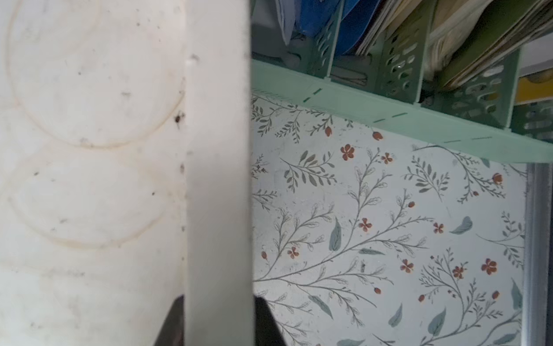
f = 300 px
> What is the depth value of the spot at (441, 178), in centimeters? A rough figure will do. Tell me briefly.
In this image, the depth of the spot at (441, 178) is roughly 39 centimeters.
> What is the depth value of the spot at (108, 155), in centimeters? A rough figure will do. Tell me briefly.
In this image, the depth of the spot at (108, 155) is roughly 9 centimeters.
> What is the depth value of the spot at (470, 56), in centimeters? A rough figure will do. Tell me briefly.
In this image, the depth of the spot at (470, 56) is roughly 30 centimeters.
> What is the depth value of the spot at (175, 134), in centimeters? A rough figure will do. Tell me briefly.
In this image, the depth of the spot at (175, 134) is roughly 10 centimeters.
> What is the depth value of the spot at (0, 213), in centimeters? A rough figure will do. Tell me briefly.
In this image, the depth of the spot at (0, 213) is roughly 9 centimeters.
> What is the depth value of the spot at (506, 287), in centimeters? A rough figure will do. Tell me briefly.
In this image, the depth of the spot at (506, 287) is roughly 40 centimeters.
